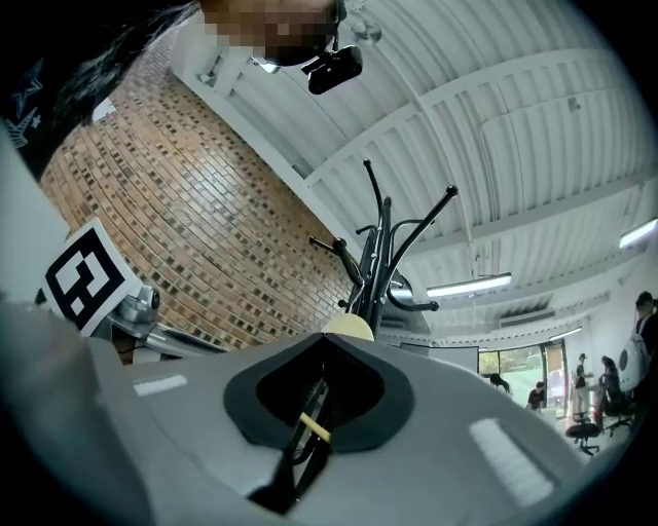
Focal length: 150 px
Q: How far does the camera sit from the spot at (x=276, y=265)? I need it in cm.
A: It's 109.8 cm away.
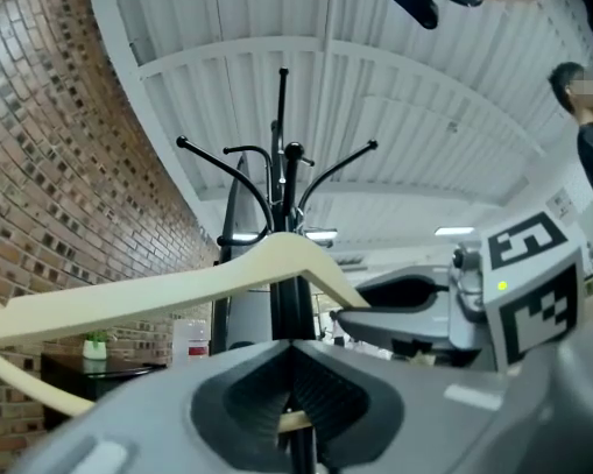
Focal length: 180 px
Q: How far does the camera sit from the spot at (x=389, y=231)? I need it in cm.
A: It's 318.5 cm away.
